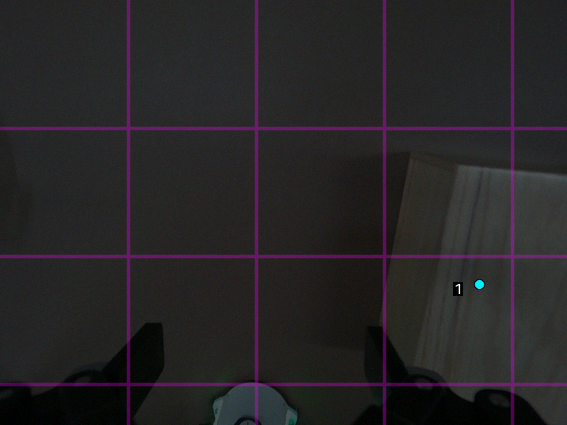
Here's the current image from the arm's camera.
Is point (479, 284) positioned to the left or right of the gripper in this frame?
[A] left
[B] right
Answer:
B
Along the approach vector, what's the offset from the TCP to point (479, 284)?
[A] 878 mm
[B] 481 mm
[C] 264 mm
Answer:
C
